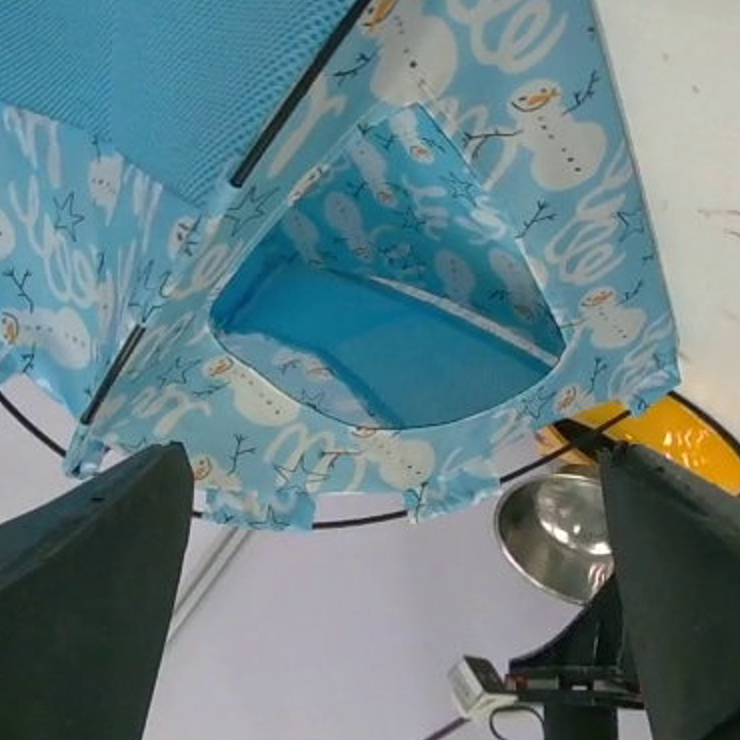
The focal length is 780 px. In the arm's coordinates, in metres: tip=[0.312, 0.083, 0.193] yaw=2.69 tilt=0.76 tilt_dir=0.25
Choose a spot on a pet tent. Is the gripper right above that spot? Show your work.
Pet tent: pixel (279, 139)
Spot straight below the gripper: above the image
Offset right in the image: about -0.094 m
Offset up in the image: about -0.078 m
Image right, in the arm's axes = (cos(yaw), sin(yaw)) = (cos(2.69), sin(2.69)) = (-0.900, 0.436)
Image up, in the arm's axes = (-sin(yaw), cos(yaw)) = (-0.436, -0.900)
Move = offset right * image right + offset up * image up = -0.094 * (-0.900, 0.436) + (-0.078) * (-0.436, -0.900) = (0.119, 0.029) m
New position = tip + move = (0.312, 0.083) + (0.119, 0.029) = (0.431, 0.112) m
Length of the move = sqrt(0.119^2 + 0.029^2) = 0.122 m
Lined up (within 0.02 m)? 0.122 >= 0.02, so no
